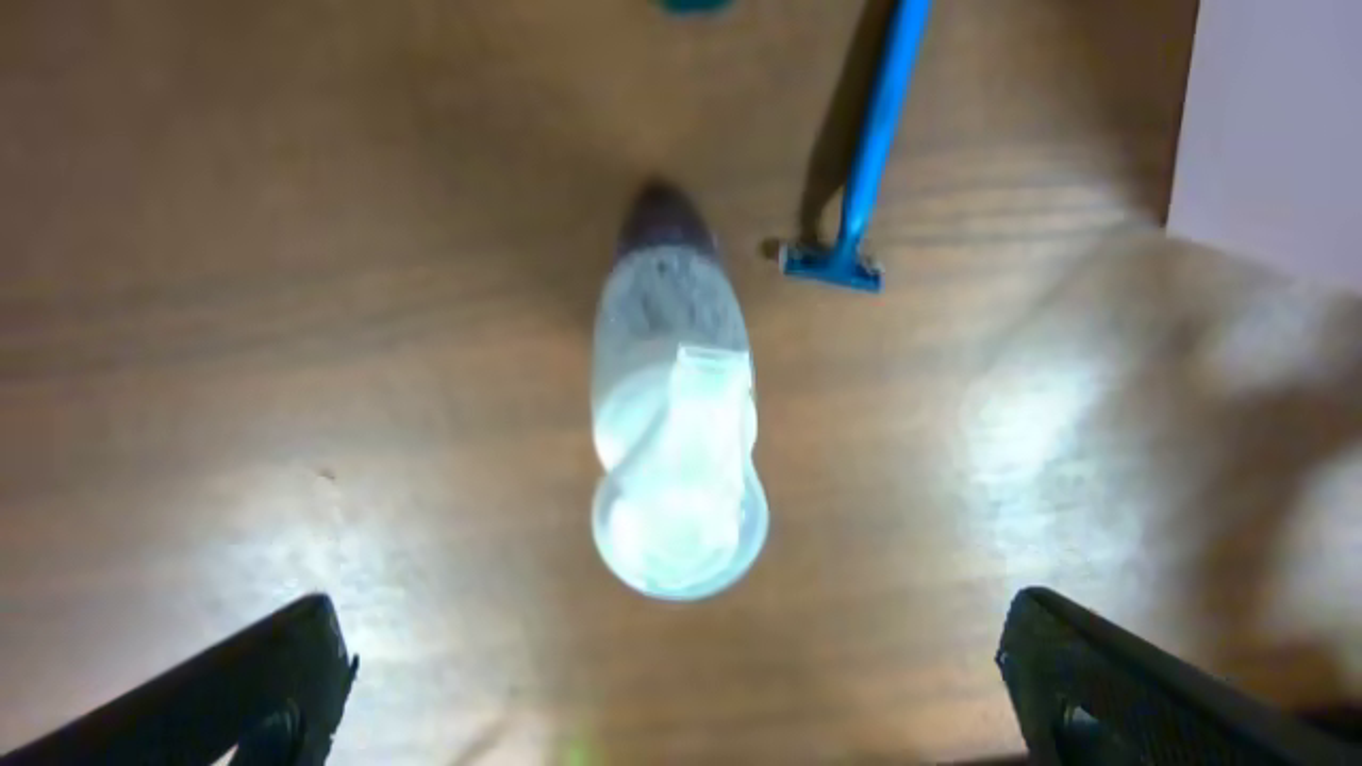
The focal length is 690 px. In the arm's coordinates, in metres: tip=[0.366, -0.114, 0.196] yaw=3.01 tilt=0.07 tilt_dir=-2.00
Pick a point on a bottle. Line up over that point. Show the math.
Bottle: at (677, 507)
Going straight down, the gripper lands at: (674, 475)
Offset right in the image ≈ 0.001 m
Offset up in the image ≈ -0.007 m
Image right, in the arm's axes = (cos(yaw), sin(yaw)) = (cos(3.01), sin(3.01)) = (-0.991, 0.131)
Image up, in the arm's axes = (-sin(yaw), cos(yaw)) = (-0.131, -0.991)
Move = offset right · image right + offset up · image up = 0.001 · (-0.991, 0.131) + (-0.007) · (-0.131, -0.991) = (0.000, 0.007) m
Goal = tip + move = (0.366, -0.114) + (0.000, 0.007) = (0.366, -0.107) m
Distance to move = √(0.000² + 0.007²) = 0.007 m
Lined up to begin with (within 0.02 m)? 0.007 < 0.02, so yes
